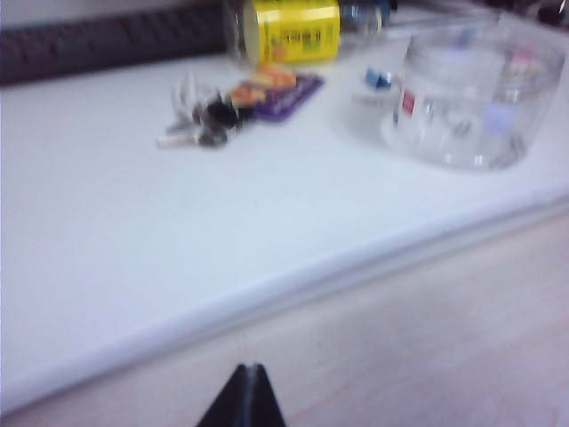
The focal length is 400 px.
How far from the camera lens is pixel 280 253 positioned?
0.216 meters

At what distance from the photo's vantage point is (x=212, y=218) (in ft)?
0.783

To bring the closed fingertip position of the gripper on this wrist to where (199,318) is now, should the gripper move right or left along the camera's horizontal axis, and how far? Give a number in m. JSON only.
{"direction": "left", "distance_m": 0.034}

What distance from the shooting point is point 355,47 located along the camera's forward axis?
45.3 cm

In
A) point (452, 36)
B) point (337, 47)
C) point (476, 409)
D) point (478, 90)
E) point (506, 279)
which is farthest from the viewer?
point (337, 47)

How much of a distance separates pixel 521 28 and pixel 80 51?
1.712 feet

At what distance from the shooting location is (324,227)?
233 millimetres

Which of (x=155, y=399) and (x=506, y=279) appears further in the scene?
(x=506, y=279)

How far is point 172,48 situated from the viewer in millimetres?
415

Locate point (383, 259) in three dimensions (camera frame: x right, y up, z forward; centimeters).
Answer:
(5.5, -2.7, 24.1)

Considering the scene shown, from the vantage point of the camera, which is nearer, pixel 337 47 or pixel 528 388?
pixel 528 388

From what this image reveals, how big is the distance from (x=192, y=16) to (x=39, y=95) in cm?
19.3

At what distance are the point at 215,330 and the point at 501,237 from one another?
220mm

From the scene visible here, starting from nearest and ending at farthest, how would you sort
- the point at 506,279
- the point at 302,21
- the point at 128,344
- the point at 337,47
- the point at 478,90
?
the point at 128,344 → the point at 478,90 → the point at 506,279 → the point at 302,21 → the point at 337,47

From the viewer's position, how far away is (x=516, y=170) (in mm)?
278

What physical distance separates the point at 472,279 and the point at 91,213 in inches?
9.90

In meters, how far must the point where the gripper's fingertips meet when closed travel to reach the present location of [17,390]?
0.123

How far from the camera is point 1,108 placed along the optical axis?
0.344 metres

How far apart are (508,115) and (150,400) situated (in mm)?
273

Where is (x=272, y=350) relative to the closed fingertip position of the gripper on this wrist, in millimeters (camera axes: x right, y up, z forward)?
(-2, -41, 140)

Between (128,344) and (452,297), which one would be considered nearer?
(128,344)

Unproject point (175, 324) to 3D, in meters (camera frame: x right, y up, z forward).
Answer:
(-0.053, -0.050, 0.186)

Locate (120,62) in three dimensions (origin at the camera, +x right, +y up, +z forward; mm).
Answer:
(-171, 151, 404)

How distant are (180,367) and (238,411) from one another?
0.527 feet

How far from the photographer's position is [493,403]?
21.4cm

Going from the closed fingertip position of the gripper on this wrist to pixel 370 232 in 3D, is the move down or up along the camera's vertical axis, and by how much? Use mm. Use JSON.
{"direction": "up", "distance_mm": 28}

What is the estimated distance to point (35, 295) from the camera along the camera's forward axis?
7.66 inches
